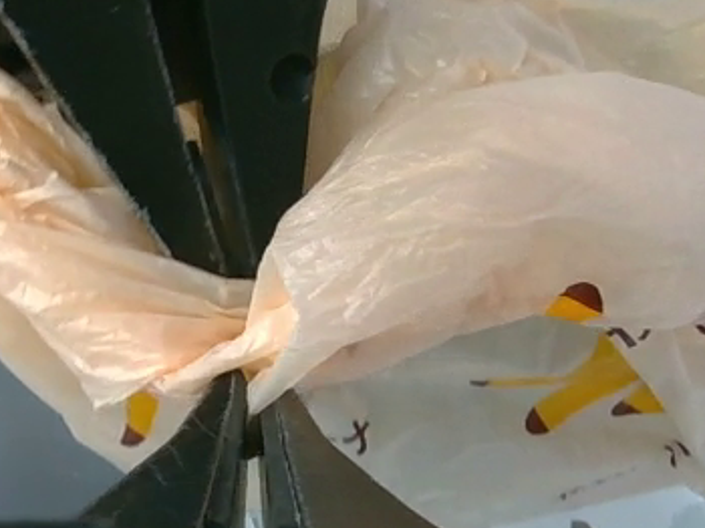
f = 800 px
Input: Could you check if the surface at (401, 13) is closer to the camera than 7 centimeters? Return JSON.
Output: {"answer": false}
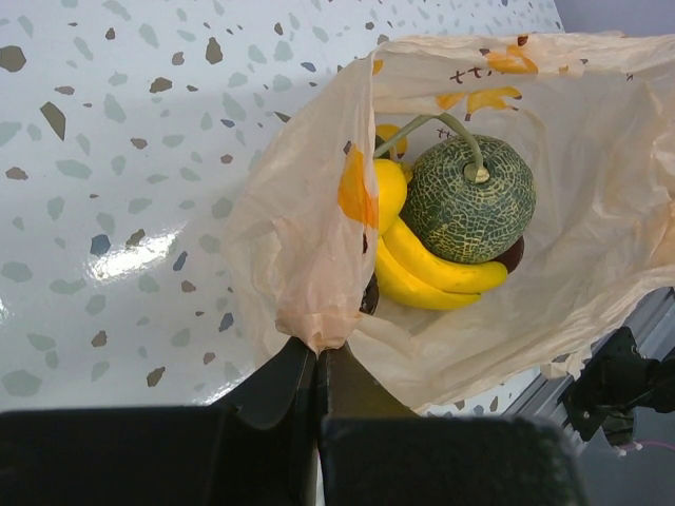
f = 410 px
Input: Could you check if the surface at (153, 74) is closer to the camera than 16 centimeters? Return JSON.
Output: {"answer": false}
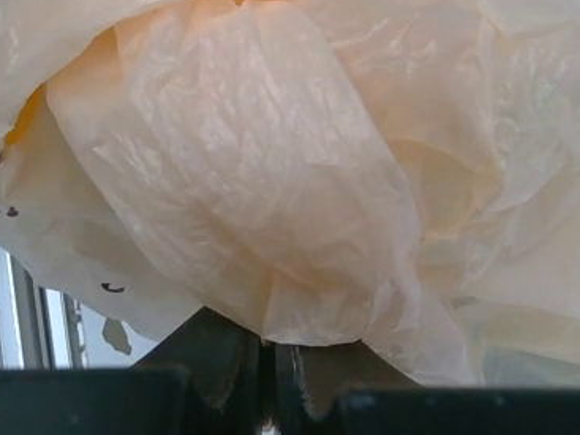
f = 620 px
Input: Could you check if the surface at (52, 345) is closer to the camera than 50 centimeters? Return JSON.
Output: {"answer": true}
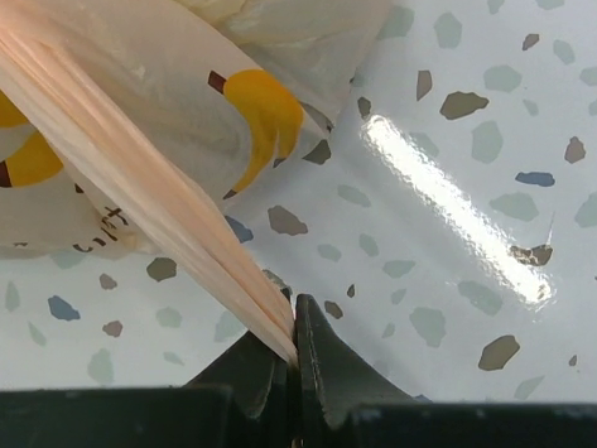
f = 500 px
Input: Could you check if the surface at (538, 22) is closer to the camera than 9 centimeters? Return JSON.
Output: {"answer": false}
